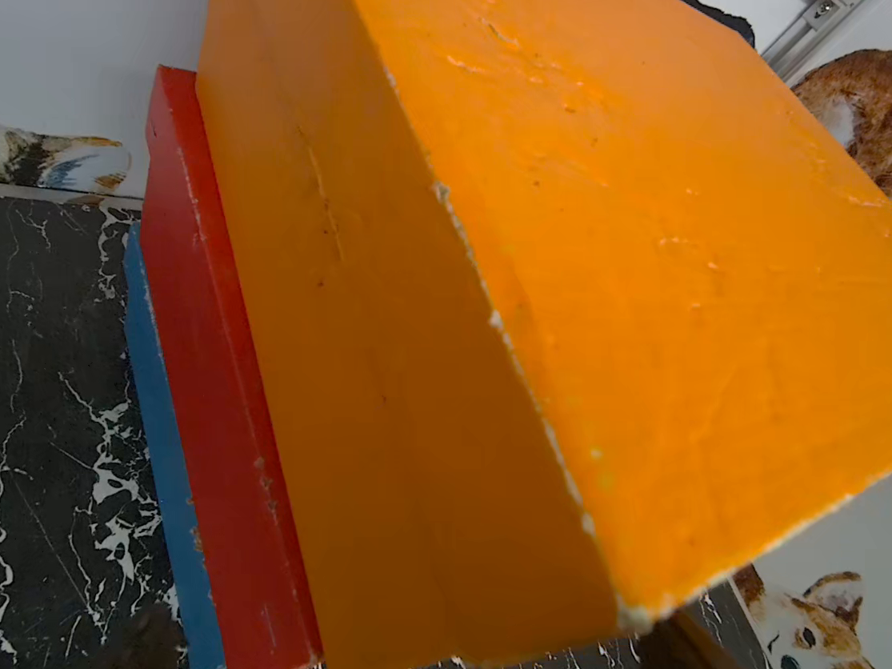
Lateral shift needed to align the end effector with the orange box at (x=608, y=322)?
3.7 cm right.
In the image, to point at the orange box, up or down for the end effector?
Up.
what's the forward distance to the orange box from the fingertips along the gripper's axis
2.9 cm.
